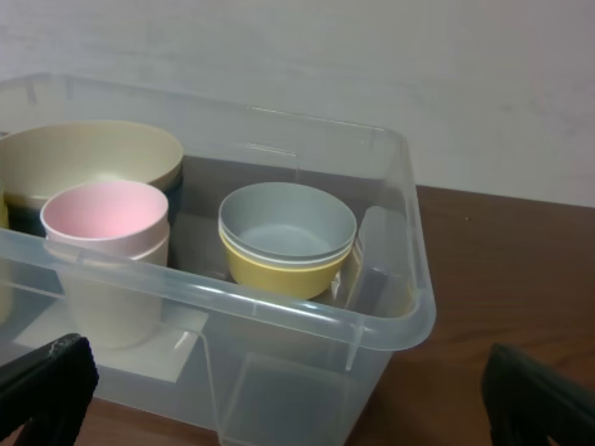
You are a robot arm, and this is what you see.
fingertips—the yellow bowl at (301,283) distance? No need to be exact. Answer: Distance is 22 centimeters.
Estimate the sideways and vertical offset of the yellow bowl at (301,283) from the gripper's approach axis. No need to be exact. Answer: Move 1 centimeter to the right and 10 centimeters down.
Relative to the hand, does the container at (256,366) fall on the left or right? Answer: The answer is left.
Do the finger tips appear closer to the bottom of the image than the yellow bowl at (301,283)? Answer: Yes.
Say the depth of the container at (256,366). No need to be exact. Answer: I'd estimate 19 centimeters.
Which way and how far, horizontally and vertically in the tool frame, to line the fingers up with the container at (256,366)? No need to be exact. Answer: The in-plane displacement from the gripper axis to the container at (256,366) amounts to 1 centimeter left and 7 centimeters down.
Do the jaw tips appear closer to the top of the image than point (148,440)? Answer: Yes.
